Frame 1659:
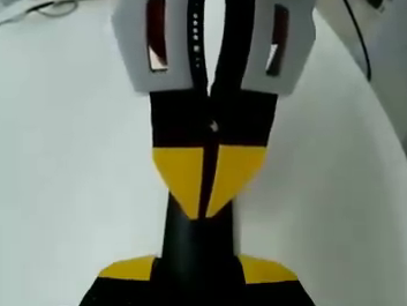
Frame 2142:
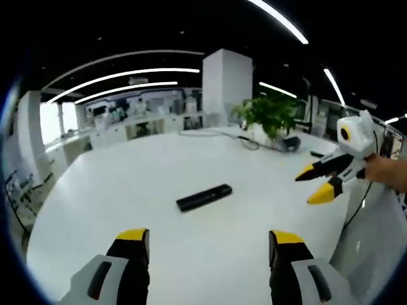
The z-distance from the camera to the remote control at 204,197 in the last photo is 32.8 cm.
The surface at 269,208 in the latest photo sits 29.4 cm from the camera.
